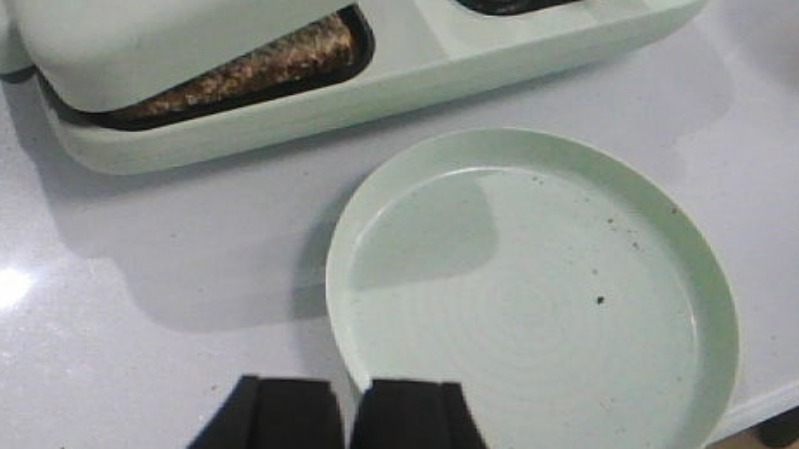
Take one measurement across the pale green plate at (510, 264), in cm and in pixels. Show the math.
True size ≈ 18.1 cm
Edge pixels: (358, 187), (715, 424)
Size in the image = sqrt((715 - 358)^2 + (424 - 187)^2) = 429 px
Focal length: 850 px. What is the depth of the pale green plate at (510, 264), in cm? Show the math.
Depth = focal length * true size / size in the image = 850 * 18.1 / 429 = 35.9 cm
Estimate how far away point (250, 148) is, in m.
0.390
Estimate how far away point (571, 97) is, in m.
0.461
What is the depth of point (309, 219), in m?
0.403
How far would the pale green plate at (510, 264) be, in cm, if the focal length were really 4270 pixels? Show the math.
Depth = focal length * true size / size in the image = 4270 * 18.1 / 429 = 180.2 cm
